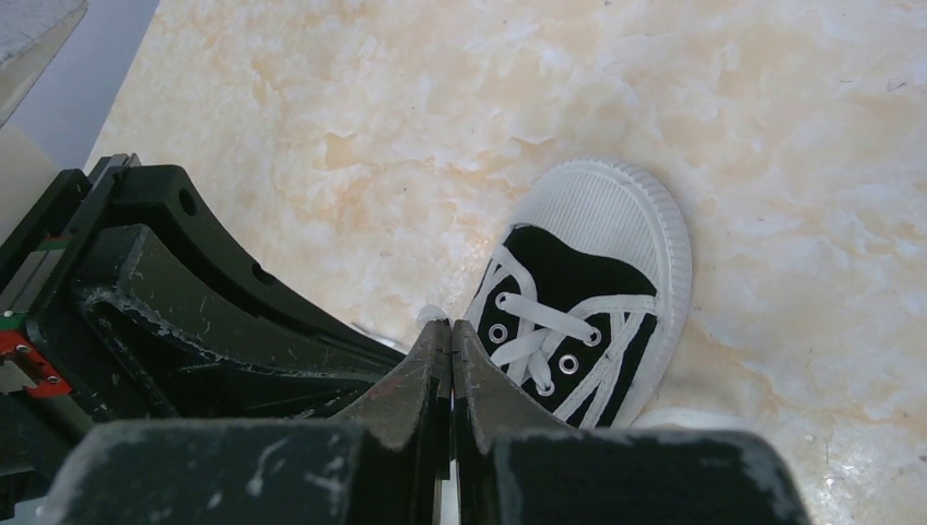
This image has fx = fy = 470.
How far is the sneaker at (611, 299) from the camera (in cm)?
21.5
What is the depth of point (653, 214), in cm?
20.9
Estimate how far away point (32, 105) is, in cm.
49.4
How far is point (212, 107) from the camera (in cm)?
42.4
